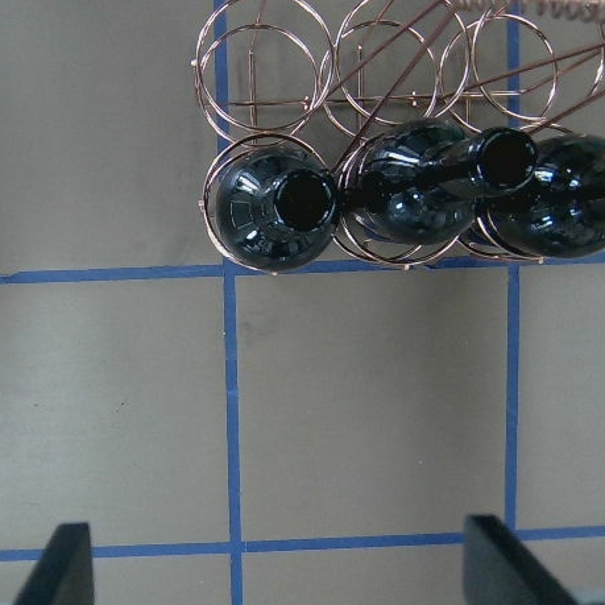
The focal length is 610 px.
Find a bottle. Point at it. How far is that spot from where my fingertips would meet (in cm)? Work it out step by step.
Where the fingertips would meet: at (274, 532), depth ≈ 16.0 cm
Bottle: at (414, 185), depth ≈ 31.8 cm
Forward = object depth - fingertip depth = 31.8 - 16.0 = 15.8 cm
Right of the fingertips ≈ 8.4 cm
Down from the fingertips ≈ -12.2 cm
Distance = sqrt(forward^2 + right^2 + down^2) = sqrt(15.8^2 + 8.4^2 + (-12.2)^2) = 21.7 cm
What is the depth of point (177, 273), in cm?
50.8
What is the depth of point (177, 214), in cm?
50.3
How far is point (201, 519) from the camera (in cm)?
52.7
